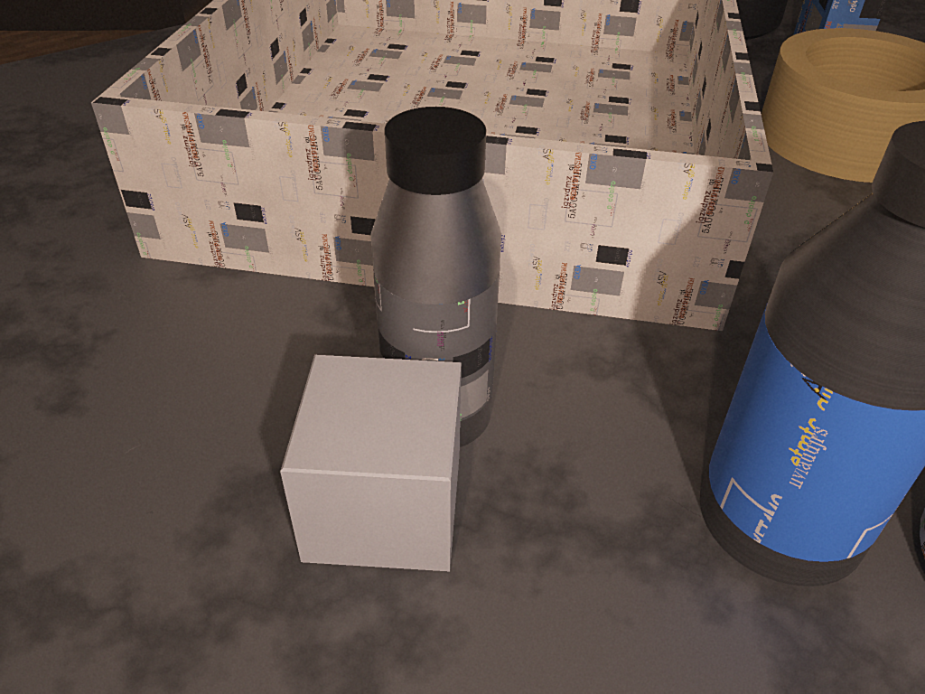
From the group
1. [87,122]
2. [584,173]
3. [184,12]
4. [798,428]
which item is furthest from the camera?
[184,12]

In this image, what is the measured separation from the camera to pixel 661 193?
309mm

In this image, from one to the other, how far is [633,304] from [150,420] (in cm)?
20.8

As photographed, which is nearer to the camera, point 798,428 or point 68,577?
point 798,428

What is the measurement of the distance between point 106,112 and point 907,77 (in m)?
0.451

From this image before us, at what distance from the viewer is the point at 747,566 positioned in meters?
0.260

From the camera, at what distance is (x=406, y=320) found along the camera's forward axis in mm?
254

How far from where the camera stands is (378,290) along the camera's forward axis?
258 mm

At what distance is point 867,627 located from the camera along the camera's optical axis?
0.246 m

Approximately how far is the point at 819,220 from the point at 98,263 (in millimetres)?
370

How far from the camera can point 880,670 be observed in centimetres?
23.6

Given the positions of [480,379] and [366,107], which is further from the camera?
[366,107]

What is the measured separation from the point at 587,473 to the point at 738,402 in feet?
0.222

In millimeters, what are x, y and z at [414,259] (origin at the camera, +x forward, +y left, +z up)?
(238, 15, 27)

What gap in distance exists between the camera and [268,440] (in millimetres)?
298

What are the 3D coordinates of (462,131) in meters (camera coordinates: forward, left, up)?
(0.229, 0.000, 0.063)

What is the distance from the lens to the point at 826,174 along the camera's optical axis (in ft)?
1.479
